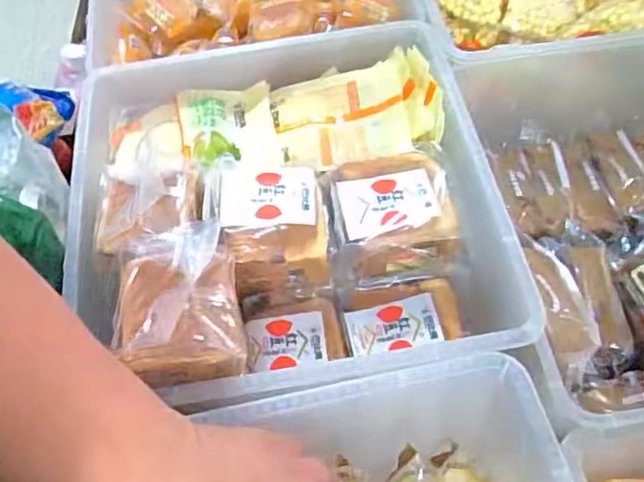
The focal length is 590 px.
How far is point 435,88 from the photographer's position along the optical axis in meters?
0.475

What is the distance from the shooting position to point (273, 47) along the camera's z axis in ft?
1.647

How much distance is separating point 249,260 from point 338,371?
0.107 meters

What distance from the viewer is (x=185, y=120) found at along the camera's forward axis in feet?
1.656

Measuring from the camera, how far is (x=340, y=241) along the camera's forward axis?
423 mm

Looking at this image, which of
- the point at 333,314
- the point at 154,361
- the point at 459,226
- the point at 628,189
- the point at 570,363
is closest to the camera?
the point at 154,361

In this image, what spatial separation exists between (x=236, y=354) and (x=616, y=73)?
417 millimetres

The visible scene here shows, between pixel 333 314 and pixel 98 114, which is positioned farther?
pixel 98 114

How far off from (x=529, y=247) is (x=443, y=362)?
0.128 metres

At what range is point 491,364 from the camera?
0.350 meters

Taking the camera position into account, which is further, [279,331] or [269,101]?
[269,101]

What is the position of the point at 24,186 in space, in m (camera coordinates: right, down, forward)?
(-0.195, -0.036, 0.388)

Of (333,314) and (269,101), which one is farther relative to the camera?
(269,101)

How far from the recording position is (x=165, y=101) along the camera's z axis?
51.7 centimetres

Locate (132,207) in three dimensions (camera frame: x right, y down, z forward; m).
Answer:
(-0.132, -0.024, 0.413)

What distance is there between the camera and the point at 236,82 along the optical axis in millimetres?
522

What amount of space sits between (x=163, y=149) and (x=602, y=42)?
1.232ft

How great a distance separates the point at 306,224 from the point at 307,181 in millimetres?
36

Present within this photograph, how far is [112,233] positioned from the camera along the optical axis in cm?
40.1

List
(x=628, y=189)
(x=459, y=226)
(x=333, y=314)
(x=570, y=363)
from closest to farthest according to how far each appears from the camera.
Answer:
1. (x=570, y=363)
2. (x=459, y=226)
3. (x=333, y=314)
4. (x=628, y=189)

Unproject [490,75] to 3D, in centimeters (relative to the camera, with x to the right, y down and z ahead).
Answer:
(14.2, -13.9, 49.8)

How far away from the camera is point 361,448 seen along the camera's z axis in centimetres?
40.7
